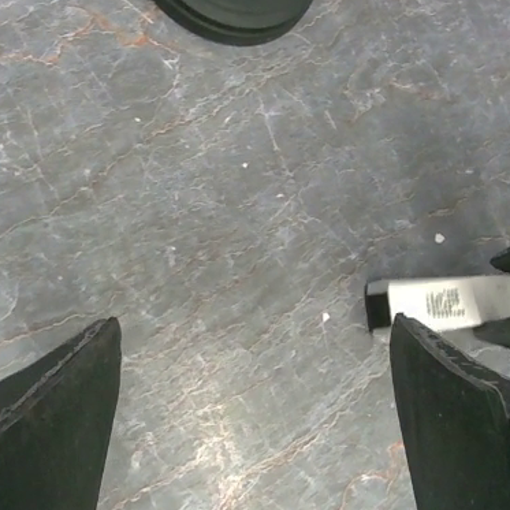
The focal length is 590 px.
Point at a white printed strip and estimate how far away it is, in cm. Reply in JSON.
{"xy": [462, 302], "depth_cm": 34.3}
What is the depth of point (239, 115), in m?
0.335
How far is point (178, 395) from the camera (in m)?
0.297
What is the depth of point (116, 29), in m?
0.314
